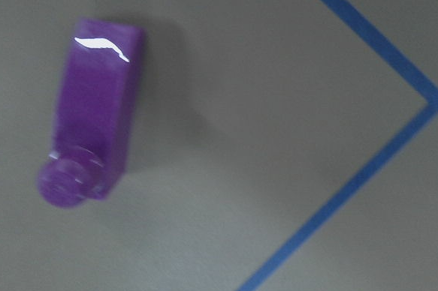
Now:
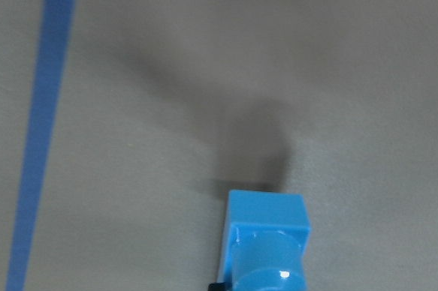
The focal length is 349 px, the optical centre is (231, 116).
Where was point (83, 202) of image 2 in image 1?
out of view
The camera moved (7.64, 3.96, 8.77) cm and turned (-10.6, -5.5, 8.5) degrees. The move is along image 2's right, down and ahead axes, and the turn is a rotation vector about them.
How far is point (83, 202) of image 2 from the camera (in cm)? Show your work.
Match in image 1: out of view, so can't triangulate
Depth by eye ~ 20.0 cm
